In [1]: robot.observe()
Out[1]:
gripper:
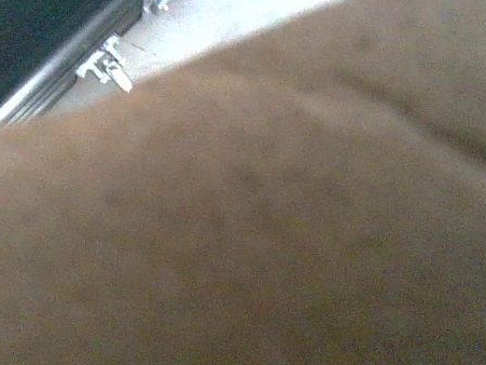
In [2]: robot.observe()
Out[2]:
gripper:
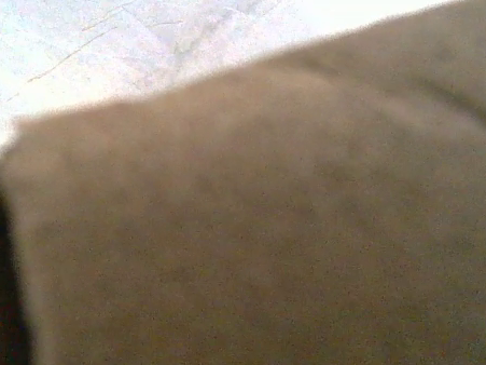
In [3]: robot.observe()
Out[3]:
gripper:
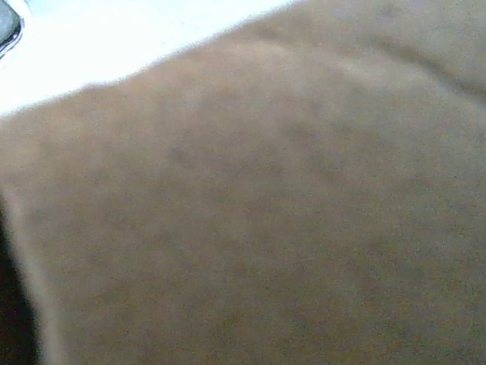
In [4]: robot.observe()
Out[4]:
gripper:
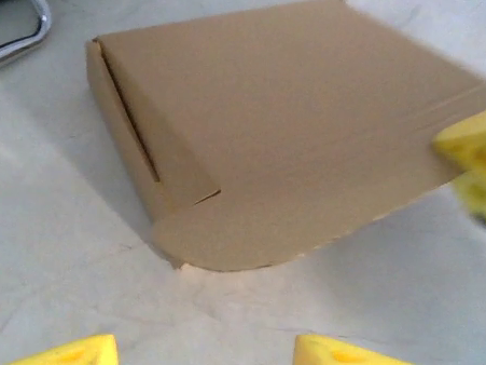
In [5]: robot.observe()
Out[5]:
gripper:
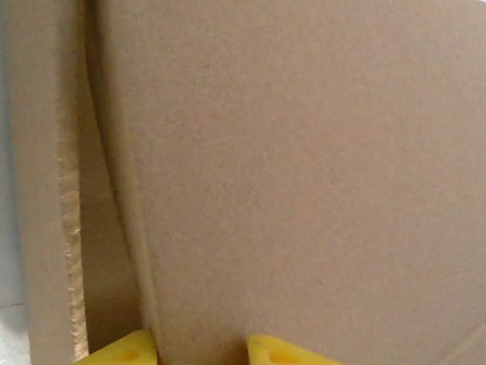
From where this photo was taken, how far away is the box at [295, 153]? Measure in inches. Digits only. 4.6
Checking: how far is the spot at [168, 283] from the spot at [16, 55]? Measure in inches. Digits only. 2.6
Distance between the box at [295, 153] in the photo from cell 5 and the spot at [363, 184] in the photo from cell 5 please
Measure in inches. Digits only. 1.3
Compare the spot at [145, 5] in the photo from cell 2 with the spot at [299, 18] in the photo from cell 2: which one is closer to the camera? spot at [145, 5] in the photo from cell 2
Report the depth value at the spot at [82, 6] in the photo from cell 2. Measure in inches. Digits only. 8.8
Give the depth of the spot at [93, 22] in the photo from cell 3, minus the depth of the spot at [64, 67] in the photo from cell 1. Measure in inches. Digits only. 1.3
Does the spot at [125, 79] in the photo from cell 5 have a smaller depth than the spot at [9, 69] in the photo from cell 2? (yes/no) Yes.
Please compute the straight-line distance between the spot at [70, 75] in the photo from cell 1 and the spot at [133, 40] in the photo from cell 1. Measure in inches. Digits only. 2.4
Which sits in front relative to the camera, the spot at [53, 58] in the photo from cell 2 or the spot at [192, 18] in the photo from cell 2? spot at [53, 58] in the photo from cell 2
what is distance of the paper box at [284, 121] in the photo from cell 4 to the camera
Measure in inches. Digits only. 8.5
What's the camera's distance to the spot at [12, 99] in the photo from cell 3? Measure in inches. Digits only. 9.3
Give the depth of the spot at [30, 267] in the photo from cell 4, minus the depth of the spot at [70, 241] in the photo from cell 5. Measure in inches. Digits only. 4.9
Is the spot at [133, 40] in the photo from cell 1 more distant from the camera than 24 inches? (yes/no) No.
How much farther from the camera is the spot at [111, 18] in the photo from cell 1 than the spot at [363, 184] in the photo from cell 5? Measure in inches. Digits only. 3.2
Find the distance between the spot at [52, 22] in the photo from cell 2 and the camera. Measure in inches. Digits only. 8.4
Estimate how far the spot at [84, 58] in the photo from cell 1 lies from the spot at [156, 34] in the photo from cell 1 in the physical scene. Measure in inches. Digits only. 2.6
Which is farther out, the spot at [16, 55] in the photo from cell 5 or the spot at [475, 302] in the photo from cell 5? spot at [475, 302] in the photo from cell 5
